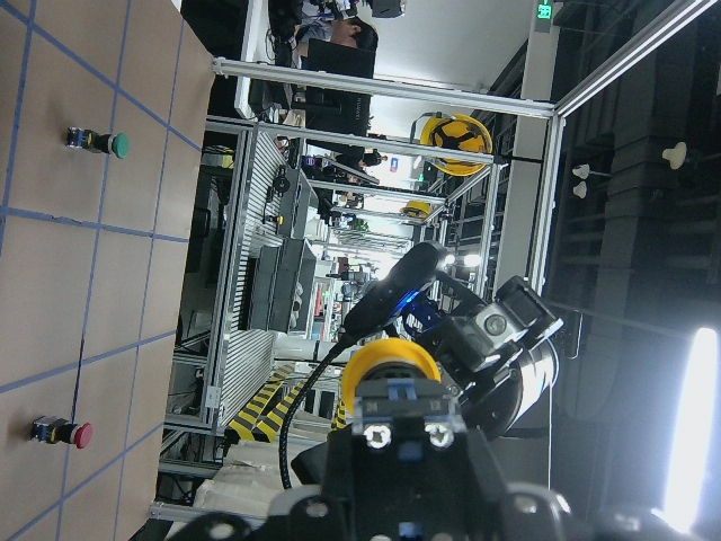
Can you tell if pixel (272, 159) is closer to the camera than pixel (453, 104)?
(1) Yes
(2) No
(2) No
Depth check: which is nearer the camera, pixel (167, 275) or pixel (222, 268)?
(1) pixel (222, 268)
(2) pixel (167, 275)
(2) pixel (167, 275)
Could you estimate how far pixel (297, 522) is from the camera?
(1) 0.19 m
(2) 0.11 m
(3) 0.06 m
(2) 0.11 m
Which one is farther, camera-wise: pixel (115, 280) or pixel (343, 467)?
(1) pixel (343, 467)
(2) pixel (115, 280)
(2) pixel (115, 280)
need distance pixel (222, 268) to pixel (167, 275)
(1) 0.49 m
(2) 0.72 m
(2) 0.72 m
Compute the norm of the vector from pixel (297, 522) to pixel (343, 467). Measure in m.
0.03 m
